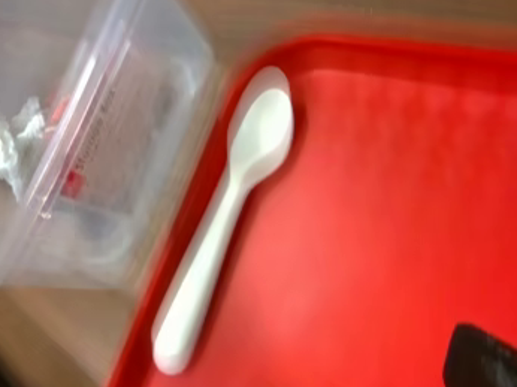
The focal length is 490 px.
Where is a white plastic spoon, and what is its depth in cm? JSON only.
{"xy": [263, 123], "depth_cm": 26.1}
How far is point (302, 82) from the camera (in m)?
0.270
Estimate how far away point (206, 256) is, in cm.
25.2
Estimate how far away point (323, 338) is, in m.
0.224
